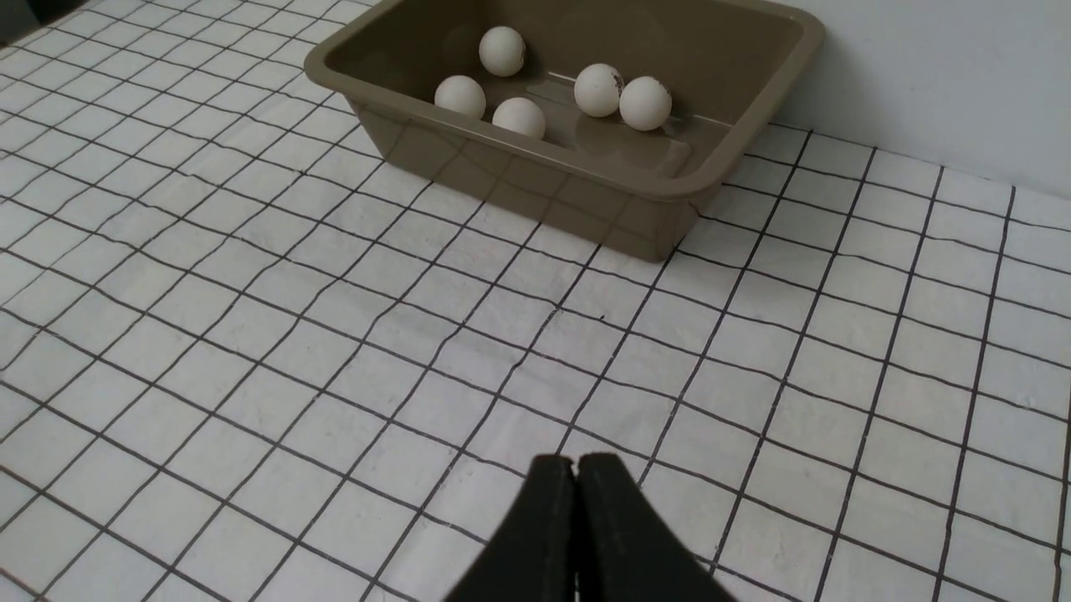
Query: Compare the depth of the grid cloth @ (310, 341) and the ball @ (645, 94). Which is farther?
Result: the ball
